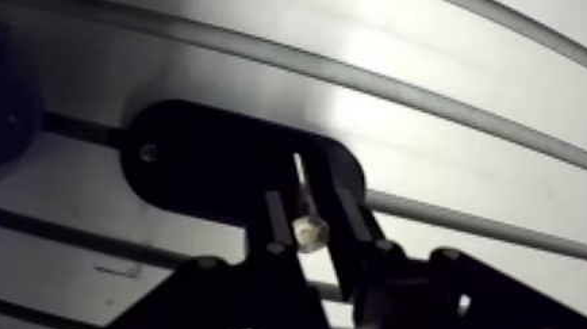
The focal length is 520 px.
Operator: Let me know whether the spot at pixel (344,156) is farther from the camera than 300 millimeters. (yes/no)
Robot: no
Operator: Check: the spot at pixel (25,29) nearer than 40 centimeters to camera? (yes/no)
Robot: yes
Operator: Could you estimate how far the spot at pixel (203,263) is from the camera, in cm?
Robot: The camera is 12.8 centimeters from the spot at pixel (203,263).
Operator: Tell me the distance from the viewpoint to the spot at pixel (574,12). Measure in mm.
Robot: Its depth is about 225 millimeters.
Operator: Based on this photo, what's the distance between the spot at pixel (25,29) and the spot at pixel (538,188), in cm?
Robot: My estimate is 25.5 centimeters.
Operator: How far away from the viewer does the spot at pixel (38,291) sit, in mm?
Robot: That's 219 millimeters.
